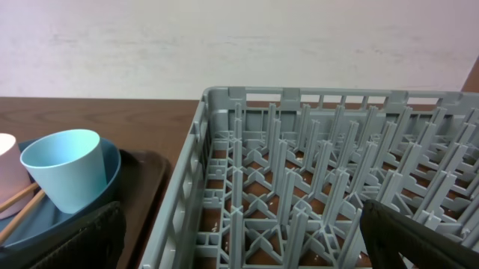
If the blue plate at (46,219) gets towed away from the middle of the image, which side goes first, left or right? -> left
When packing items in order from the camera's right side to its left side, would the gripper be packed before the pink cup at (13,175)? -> yes
